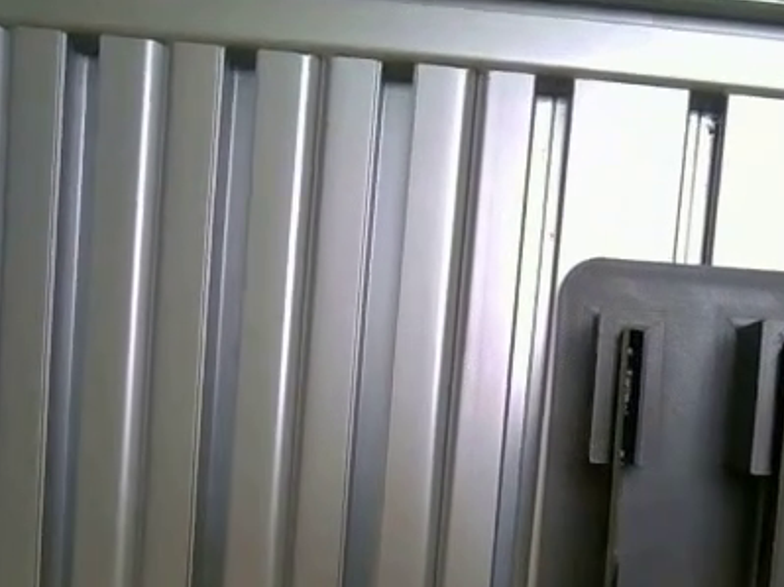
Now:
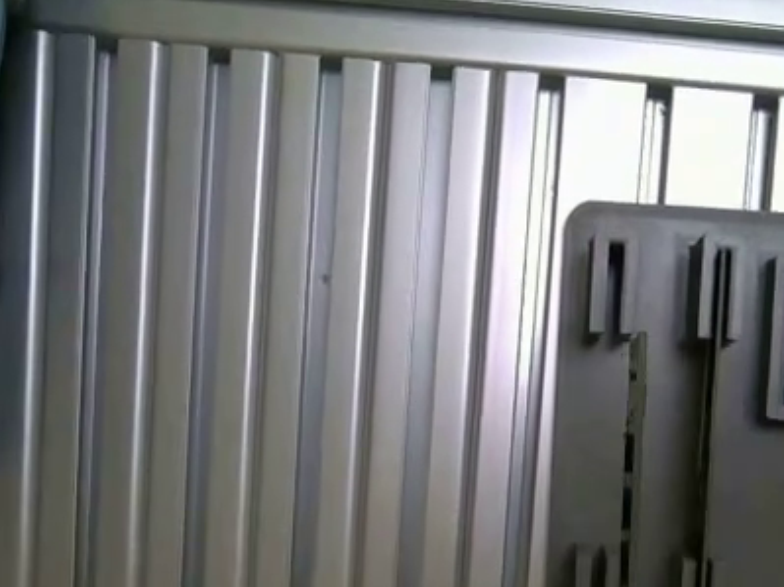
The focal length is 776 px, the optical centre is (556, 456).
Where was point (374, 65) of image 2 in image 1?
[302, 60]
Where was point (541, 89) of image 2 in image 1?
[539, 95]
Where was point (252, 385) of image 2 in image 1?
[134, 496]
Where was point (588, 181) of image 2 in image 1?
[601, 226]
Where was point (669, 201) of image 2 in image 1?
[716, 255]
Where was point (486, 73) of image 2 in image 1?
[461, 73]
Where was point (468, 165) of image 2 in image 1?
[434, 200]
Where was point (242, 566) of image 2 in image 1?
out of view
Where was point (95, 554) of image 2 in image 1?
out of view
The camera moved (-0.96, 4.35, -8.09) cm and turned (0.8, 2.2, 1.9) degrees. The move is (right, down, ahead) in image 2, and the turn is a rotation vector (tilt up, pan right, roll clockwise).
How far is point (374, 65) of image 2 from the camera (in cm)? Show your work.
Match in image 1: (302, 60)
Lens distortion: small
With the camera's turn undone = (302, 60) rotated by (-0.8, -2.2, -1.9) degrees = (257, 77)
Shift in x = 257 - 374 = -117 px
Pixels from centre = 257 - 556 = -299 px
Depth = (focal length * move right - pixels from centre * move ahead) / shift = (776 * (-0.96) - (-299) * (-8.09)) / (-117) = (-744.96 - 2418.91) / (-117) = -3163.87 / (-117) = 27.0 cm
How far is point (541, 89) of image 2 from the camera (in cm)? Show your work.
Match in image 1: (539, 95)
Lens distortion: small
With the camera's turn undone = (539, 95) rotated by (-0.8, -2.2, -1.9) degrees = (498, 109)
Shift in x = 498 - 541 = -43 px
Pixels from centre = 498 - 556 = -58 px
Depth = (focal length * move right - pixels from centre * move ahead) / shift = (776 * (-0.96) - (-58) * (-8.09)) / (-43) = (-744.96 - 469.22) / (-43) = -1214.18 / (-43) = 28.2 cm
